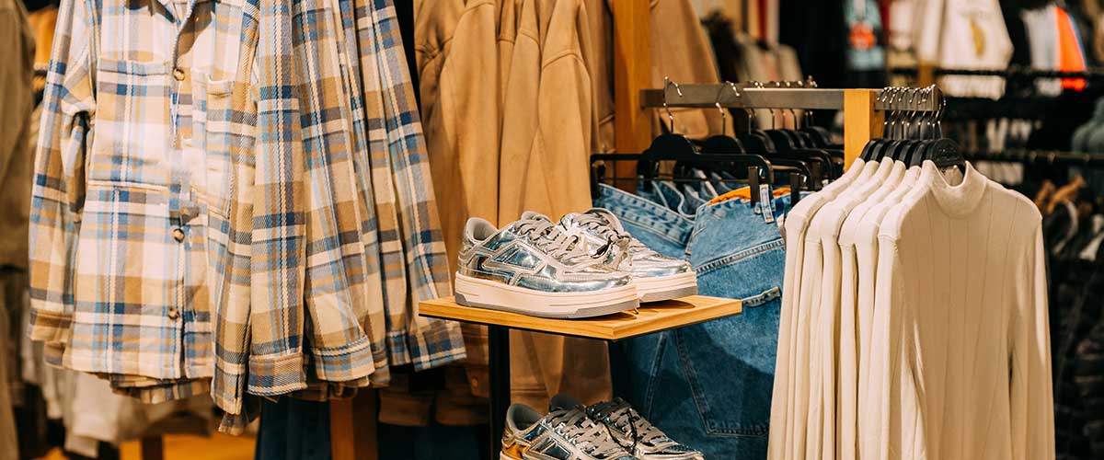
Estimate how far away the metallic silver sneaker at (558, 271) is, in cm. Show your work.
Edges: (454, 275), (640, 303)
Real size parallel to the image plane ~ 27.5 cm
Size in the image = sqrt((640 - 454)**2 + (303 - 275)**2) = 188 px
Focal length ~ 1100 px
Distance = focal length * real size / size in the image = 1100 * 27.5 / 188 = 160.9 cm
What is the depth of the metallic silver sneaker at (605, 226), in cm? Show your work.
Edges: (563, 216), (687, 296)
Real size parallel to the image plane ~ 22.9 cm
Size in the image = sqrt((687 - 563)**2 + (296 - 216)**2) = 148 px
Distance = focal length * real size / size in the image = 1100 * 22.9 / 148 = 170.2 cm
